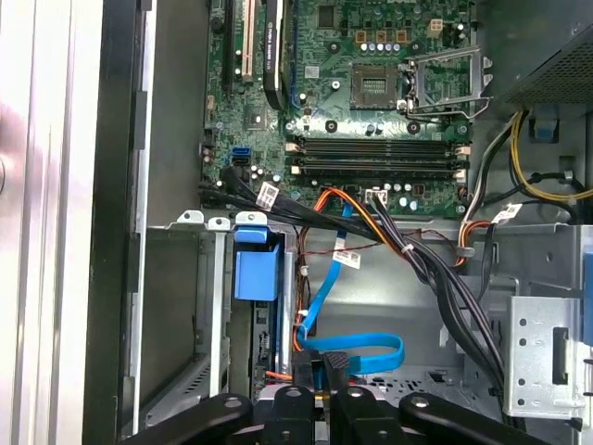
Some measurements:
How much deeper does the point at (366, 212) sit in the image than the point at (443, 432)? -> 185 mm
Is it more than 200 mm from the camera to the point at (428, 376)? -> yes
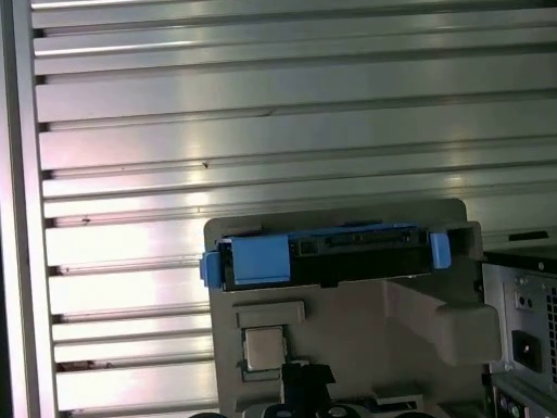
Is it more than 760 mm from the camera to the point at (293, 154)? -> no
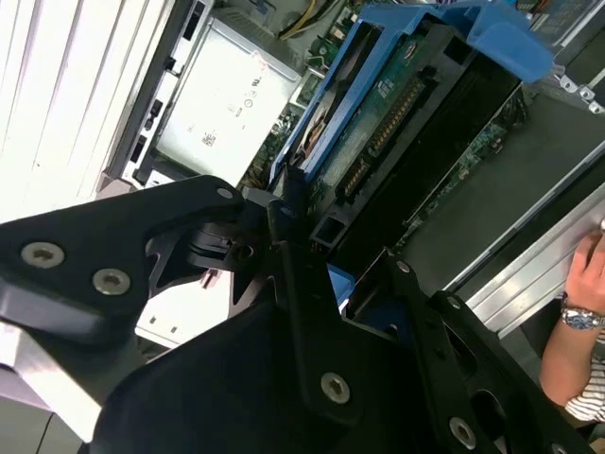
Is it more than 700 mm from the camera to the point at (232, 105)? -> no
